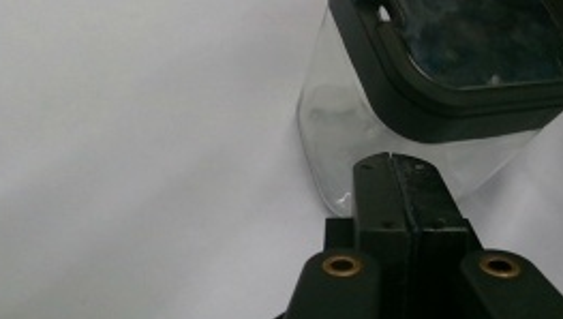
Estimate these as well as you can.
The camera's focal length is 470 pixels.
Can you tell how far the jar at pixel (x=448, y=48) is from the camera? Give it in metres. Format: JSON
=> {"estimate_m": 0.130}
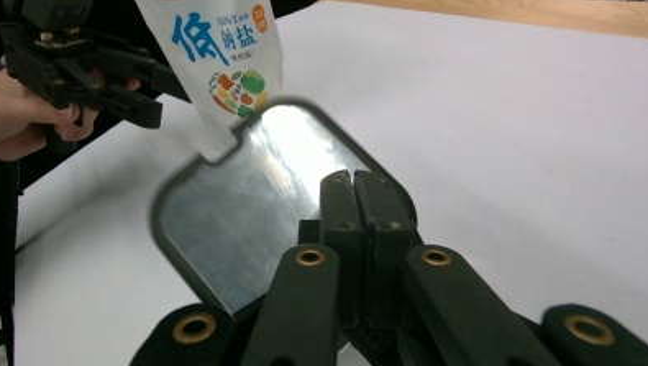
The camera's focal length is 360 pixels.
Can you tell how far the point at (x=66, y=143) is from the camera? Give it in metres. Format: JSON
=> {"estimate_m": 0.333}
